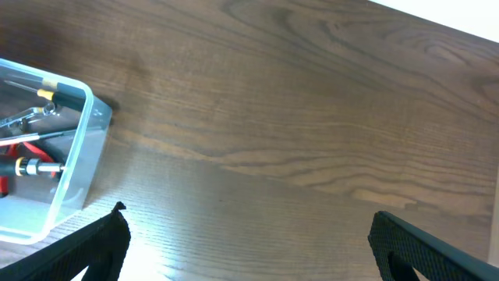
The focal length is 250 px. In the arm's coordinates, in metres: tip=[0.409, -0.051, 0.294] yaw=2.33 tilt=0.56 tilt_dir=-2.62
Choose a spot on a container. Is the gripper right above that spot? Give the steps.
Container: pixel (44, 199)
Going straight down, the gripper lands at: (219, 183)
Error right in the image ≈ -0.251 m
Error up in the image ≈ -0.022 m
Image right, in the arm's axes = (cos(yaw), sin(yaw)) = (cos(2.33), sin(2.33)) = (-0.688, 0.725)
Image up, in the arm's axes = (-sin(yaw), cos(yaw)) = (-0.725, -0.688)
Move = error right × image right + error up × image up = -0.251 × (-0.688, 0.725) + (-0.022) × (-0.725, -0.688) = (0.189, -0.167) m
New position = tip + move = (0.409, -0.051) + (0.189, -0.167) = (0.598, -0.218) m
Distance to move = √(0.189² + (-0.167)²) = 0.252 m
Lined up (within 0.02 m)? 0.252 ≥ 0.02, so no
